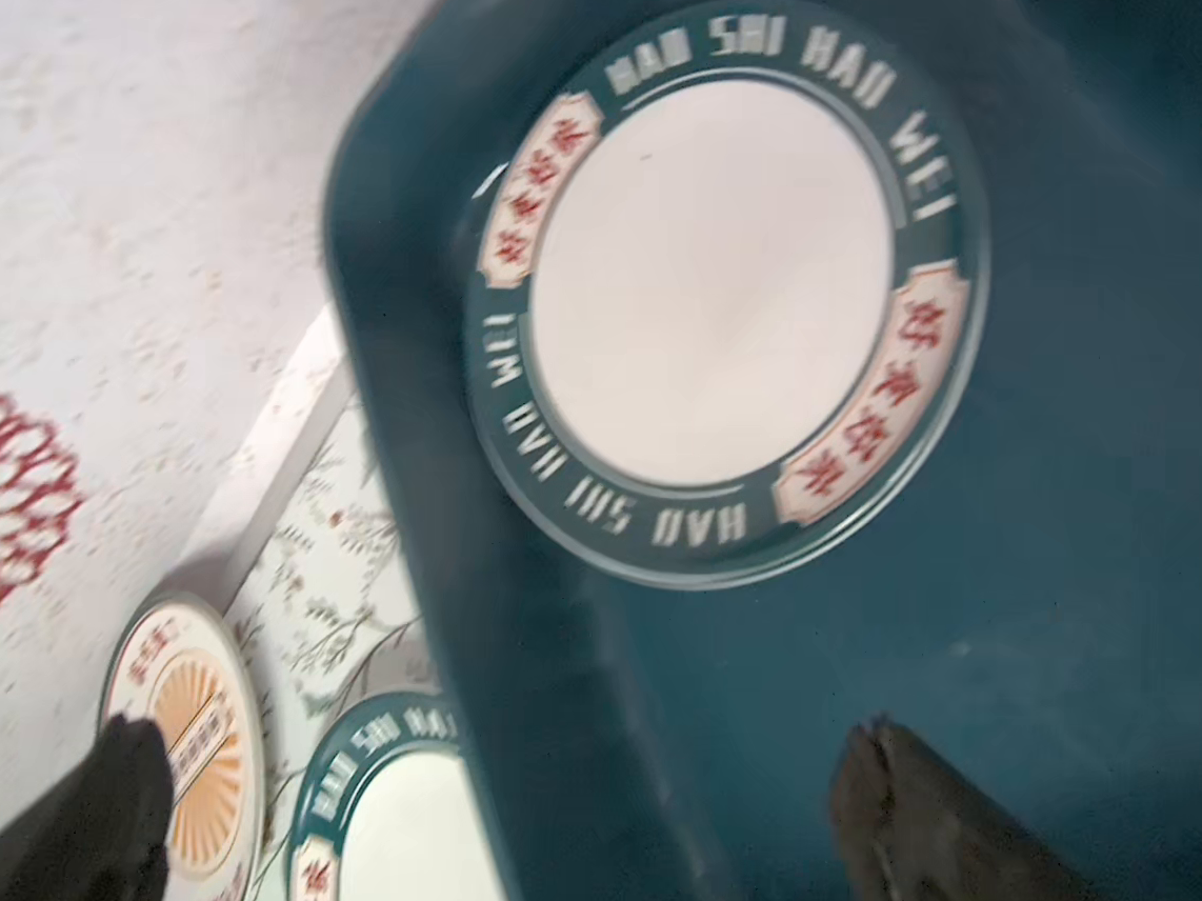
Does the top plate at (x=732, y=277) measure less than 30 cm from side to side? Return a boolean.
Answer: True
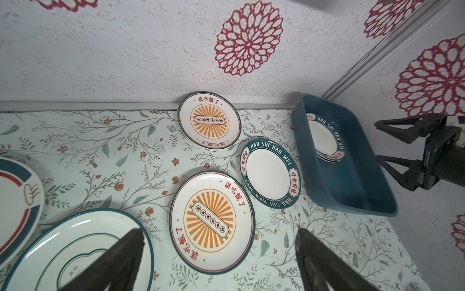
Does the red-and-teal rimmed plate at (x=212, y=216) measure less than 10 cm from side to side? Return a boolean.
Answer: False
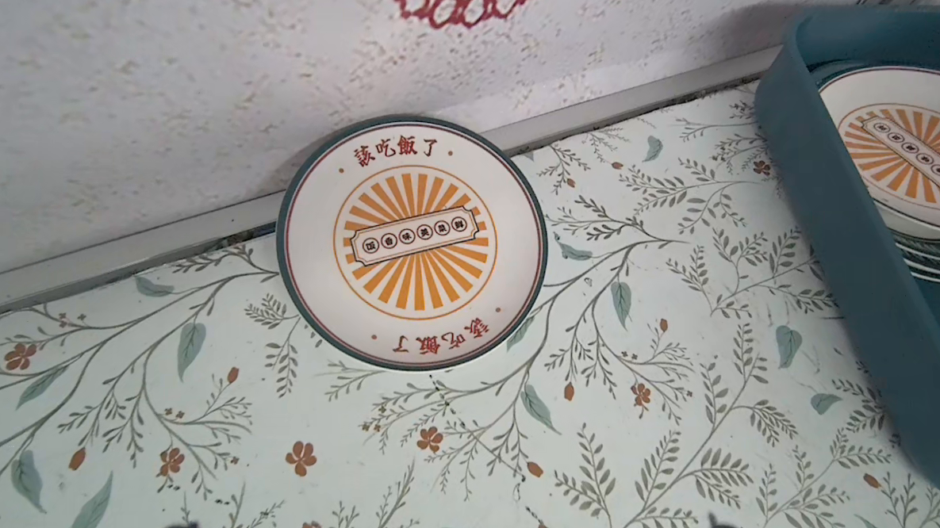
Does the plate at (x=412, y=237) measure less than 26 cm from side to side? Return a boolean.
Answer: True
